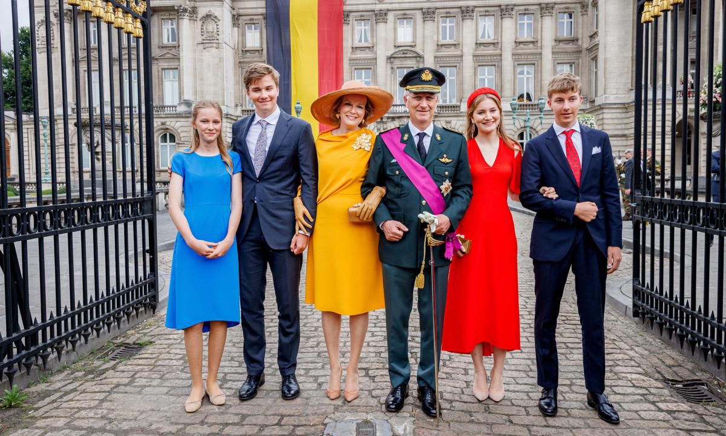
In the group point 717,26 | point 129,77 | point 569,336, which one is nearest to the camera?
point 569,336

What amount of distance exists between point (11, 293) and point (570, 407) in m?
4.32

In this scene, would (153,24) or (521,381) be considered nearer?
(521,381)

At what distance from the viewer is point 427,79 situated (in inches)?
158

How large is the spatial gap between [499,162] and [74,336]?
4058 mm

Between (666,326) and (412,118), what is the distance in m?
3.55

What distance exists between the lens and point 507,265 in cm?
420

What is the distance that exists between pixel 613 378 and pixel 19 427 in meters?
4.41

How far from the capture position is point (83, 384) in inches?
183

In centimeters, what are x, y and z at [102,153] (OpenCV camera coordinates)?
(-245, -61, 539)

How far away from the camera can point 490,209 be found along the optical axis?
4180 millimetres

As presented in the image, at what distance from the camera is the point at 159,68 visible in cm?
4616

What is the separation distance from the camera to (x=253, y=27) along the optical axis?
154 feet

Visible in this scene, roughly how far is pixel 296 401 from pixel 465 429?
4.12 ft

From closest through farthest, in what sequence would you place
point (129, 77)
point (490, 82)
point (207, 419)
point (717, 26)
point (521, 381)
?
1. point (207, 419)
2. point (521, 381)
3. point (129, 77)
4. point (717, 26)
5. point (490, 82)

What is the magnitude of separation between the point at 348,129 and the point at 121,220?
318 centimetres

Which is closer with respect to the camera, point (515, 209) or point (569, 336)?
point (569, 336)

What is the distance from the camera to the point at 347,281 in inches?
163

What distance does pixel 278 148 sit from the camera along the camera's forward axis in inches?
170

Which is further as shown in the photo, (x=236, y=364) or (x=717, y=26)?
(x=717, y=26)

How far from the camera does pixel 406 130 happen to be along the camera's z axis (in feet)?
13.5

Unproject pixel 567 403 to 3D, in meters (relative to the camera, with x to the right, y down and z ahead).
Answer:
(1.49, 1.35, 4.18)

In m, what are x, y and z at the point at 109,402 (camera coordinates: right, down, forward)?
(-1.88, 1.36, 4.25)
